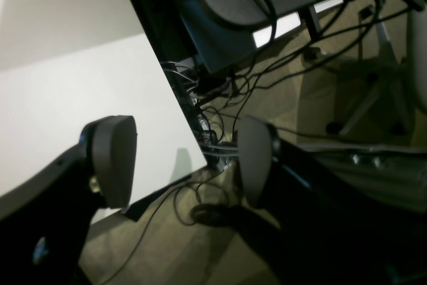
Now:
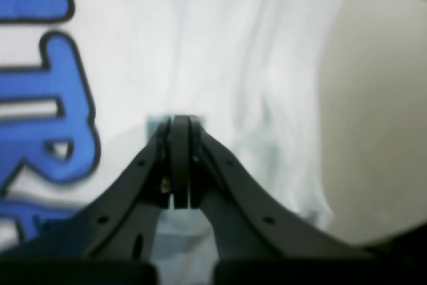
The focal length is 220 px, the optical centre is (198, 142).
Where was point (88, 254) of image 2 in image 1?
on the gripper
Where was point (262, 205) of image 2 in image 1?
on the gripper
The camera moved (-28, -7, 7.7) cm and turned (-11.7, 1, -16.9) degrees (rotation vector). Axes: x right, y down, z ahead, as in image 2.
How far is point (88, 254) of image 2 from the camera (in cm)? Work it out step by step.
In image 1: it moves with the camera, so can't triangulate
Depth by eye ≈ 4.7 cm
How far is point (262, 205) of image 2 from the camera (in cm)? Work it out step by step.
In image 1: it moves with the camera, so can't triangulate
Depth by eye ≈ 6.4 cm
